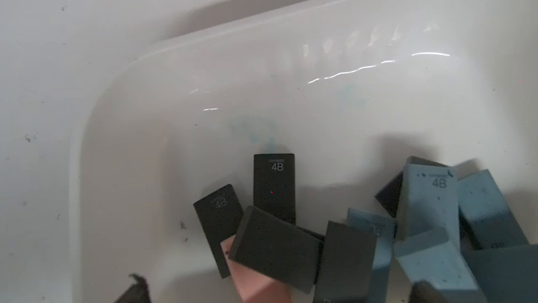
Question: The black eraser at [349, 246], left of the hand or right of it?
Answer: From what I can see, right.

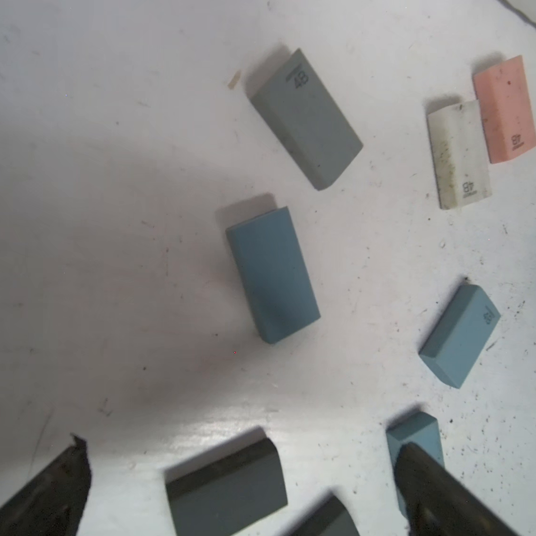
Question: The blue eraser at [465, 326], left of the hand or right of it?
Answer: From what I can see, right.

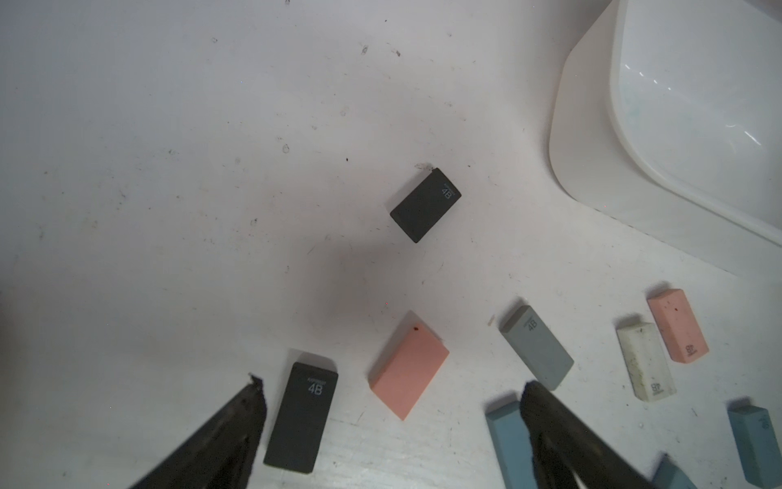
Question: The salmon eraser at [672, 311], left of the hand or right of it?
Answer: From what I can see, right.

